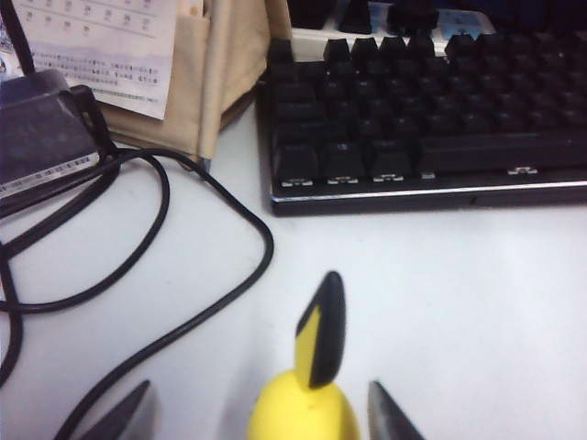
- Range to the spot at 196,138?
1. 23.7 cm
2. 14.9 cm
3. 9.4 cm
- 1. 23.7 cm
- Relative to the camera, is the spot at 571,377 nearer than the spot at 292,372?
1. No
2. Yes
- 1. No
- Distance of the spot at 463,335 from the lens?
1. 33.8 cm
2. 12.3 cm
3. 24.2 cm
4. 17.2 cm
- 4. 17.2 cm
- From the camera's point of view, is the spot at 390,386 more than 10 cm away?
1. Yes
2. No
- 1. Yes
